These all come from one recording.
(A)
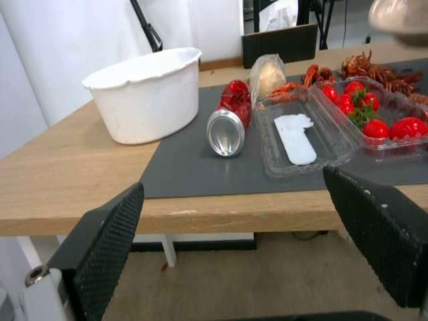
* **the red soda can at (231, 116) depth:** 297 mm
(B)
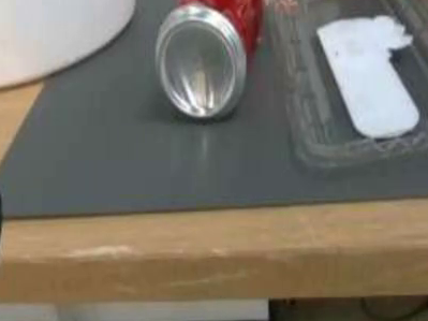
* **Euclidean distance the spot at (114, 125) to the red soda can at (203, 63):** 69 mm
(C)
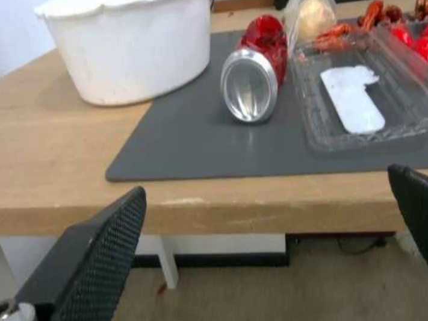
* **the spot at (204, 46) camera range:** 410 mm
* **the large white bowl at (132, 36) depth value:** 337 mm
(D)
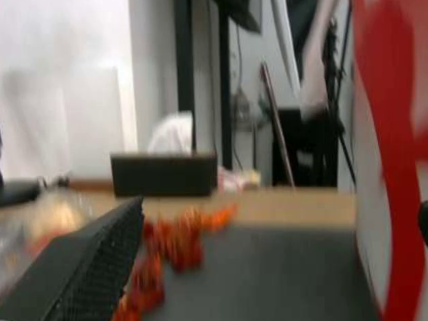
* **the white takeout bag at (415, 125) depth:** 197 mm
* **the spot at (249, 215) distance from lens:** 628 mm
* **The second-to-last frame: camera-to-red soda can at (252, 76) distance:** 271 mm
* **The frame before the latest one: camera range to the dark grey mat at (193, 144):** 284 mm
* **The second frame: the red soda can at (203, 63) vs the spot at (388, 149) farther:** the red soda can at (203, 63)
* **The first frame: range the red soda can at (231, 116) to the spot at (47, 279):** 258 mm
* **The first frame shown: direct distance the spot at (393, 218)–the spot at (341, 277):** 1105 mm
